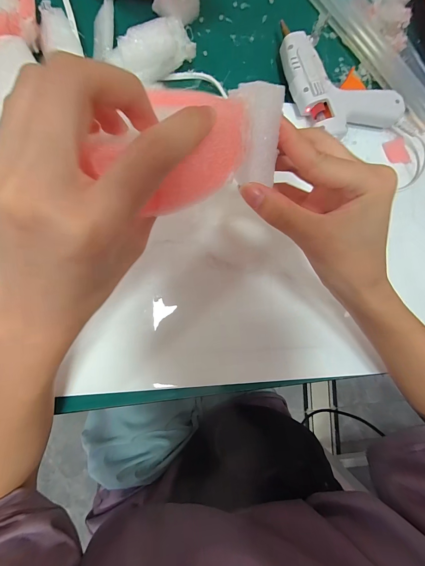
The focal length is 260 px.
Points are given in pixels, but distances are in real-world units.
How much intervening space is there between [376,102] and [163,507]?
492 millimetres

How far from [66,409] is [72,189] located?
9.64 inches

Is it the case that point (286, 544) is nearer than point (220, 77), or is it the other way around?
point (286, 544)

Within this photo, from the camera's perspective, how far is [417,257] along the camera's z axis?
0.32m

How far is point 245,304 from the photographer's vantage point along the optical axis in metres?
0.28

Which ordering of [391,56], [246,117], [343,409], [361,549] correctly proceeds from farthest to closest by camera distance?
[343,409] → [391,56] → [361,549] → [246,117]

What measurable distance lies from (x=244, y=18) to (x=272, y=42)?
0.131 ft

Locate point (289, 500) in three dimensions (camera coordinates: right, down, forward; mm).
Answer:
(82, 230, 274)

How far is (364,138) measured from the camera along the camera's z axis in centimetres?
29.4

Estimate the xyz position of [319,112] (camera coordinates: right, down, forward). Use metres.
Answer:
(0.111, -0.175, 0.267)

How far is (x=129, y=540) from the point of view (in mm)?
240

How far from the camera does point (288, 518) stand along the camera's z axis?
0.792 ft

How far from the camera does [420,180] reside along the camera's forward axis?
322 millimetres

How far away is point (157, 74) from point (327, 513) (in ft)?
1.49

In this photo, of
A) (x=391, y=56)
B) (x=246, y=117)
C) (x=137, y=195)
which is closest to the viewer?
(x=137, y=195)

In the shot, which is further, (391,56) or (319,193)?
(391,56)

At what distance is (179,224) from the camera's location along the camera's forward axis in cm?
24.4

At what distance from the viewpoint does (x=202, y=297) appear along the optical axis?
268mm

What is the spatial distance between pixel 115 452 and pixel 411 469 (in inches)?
13.41

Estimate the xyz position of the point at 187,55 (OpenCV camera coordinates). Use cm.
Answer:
(-2.5, -22.7, 25.8)

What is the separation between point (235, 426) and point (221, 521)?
0.12m

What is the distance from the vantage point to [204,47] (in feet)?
0.91

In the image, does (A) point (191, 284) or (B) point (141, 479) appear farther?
(B) point (141, 479)
